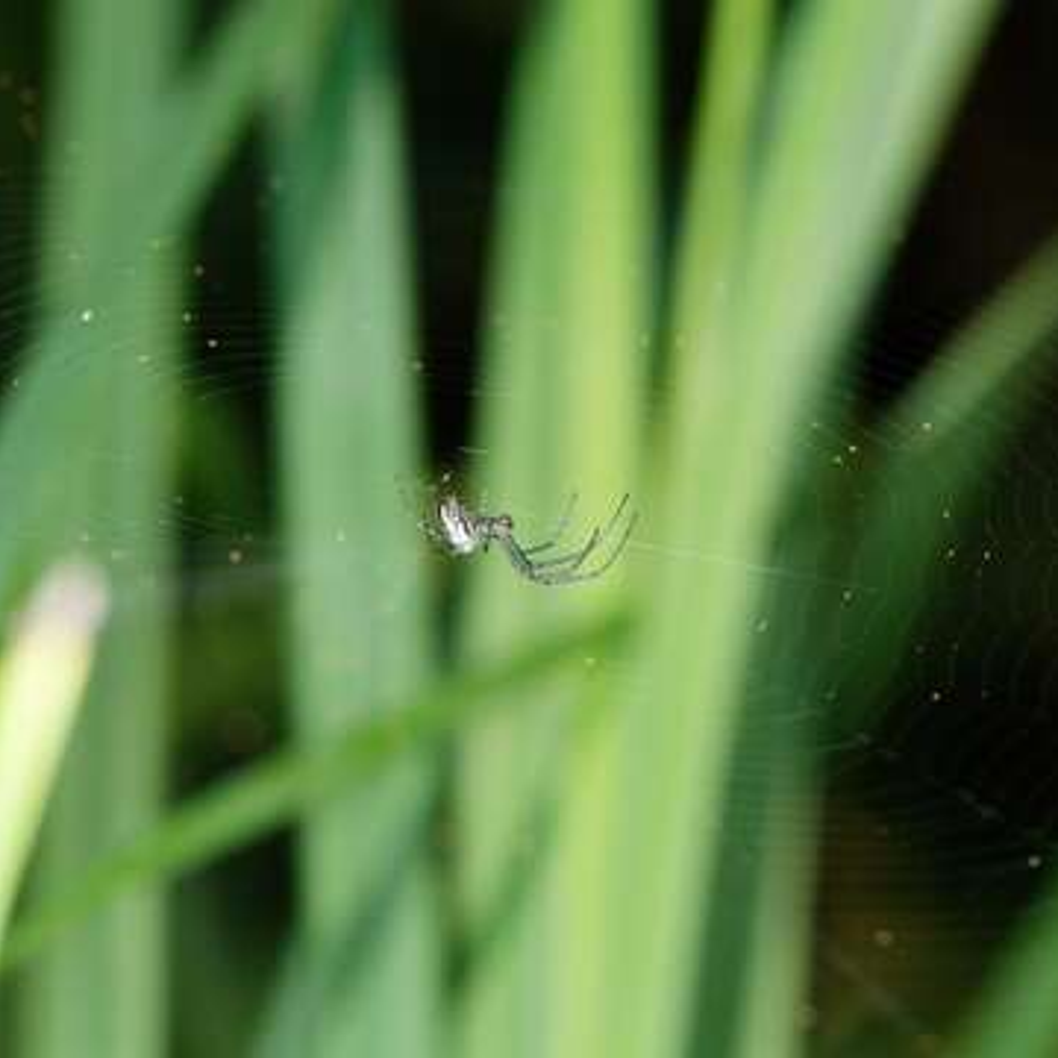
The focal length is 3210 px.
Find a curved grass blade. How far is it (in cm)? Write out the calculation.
Pixel: (307, 783)
Endpoints: (7, 947), (624, 618)
Size in the image = √((624 - 7)² + (947 - 618)²) = 699 px
Real size ≈ 5.1 cm
Distance = focal length · real size / size in the image = 3210 · 5.1 / 699 = 23.4 cm
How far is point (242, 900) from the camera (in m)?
0.326
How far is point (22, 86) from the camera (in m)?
0.330
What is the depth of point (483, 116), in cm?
34.8
